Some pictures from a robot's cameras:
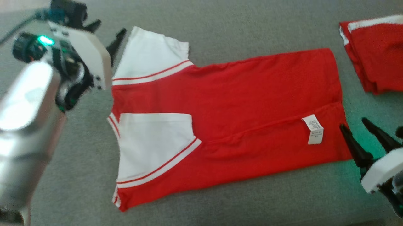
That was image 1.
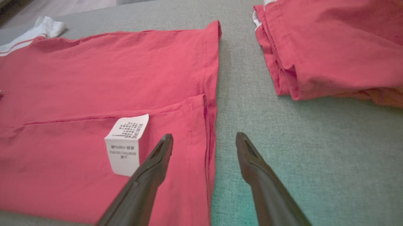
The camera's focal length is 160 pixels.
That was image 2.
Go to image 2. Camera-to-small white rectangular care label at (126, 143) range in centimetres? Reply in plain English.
Estimated at 11.4 cm.
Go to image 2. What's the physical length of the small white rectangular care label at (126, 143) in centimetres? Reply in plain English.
That's around 4.8 cm.
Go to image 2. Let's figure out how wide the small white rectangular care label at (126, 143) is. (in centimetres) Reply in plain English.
Best guess: 2.6 cm.
